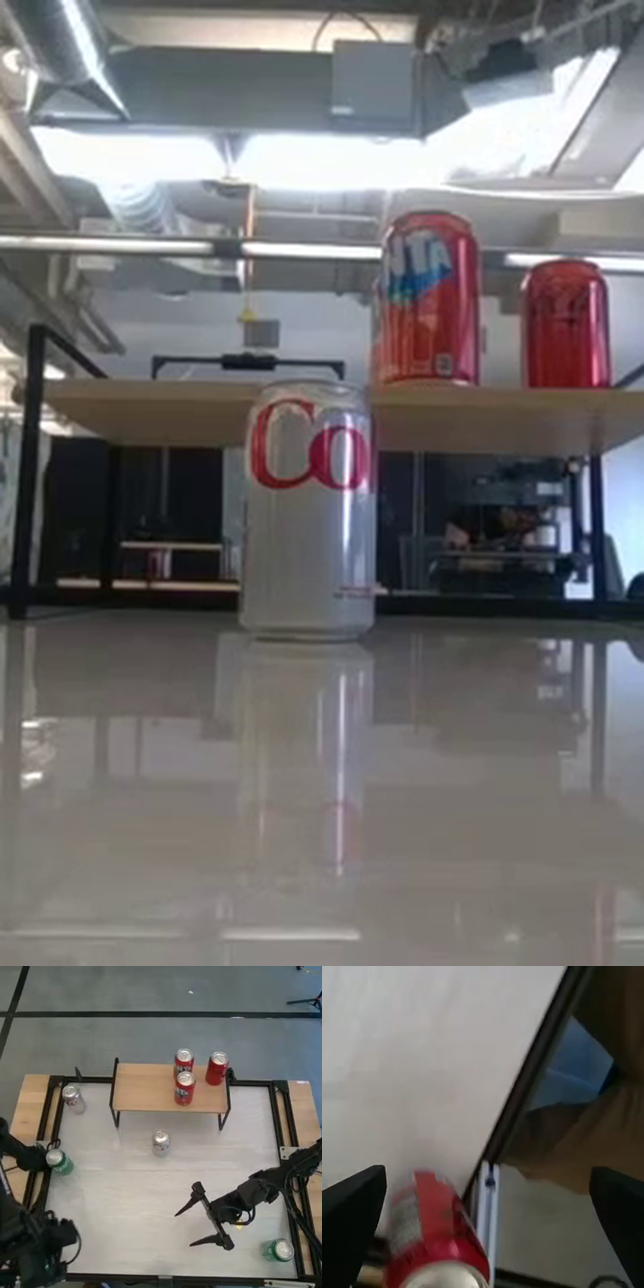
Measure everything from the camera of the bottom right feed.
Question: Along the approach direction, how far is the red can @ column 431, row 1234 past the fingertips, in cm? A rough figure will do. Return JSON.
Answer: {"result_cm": 4}

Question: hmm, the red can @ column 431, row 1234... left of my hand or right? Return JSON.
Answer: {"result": "left"}

